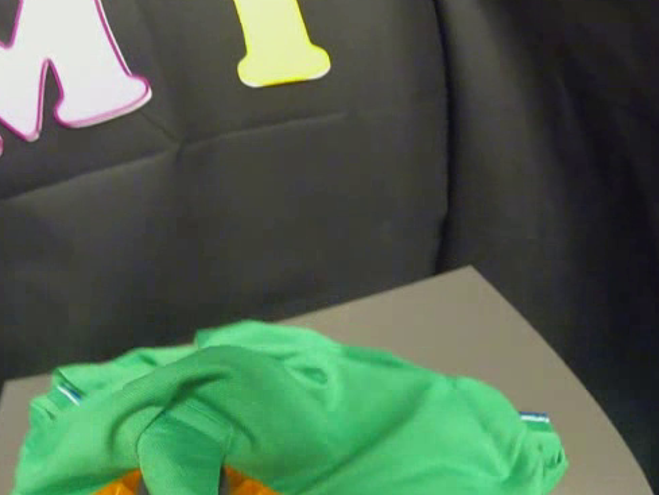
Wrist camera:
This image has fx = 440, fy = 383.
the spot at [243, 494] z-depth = 117 mm
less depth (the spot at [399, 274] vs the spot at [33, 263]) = the spot at [33, 263]
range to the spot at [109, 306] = 691 mm
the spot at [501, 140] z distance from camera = 701 mm
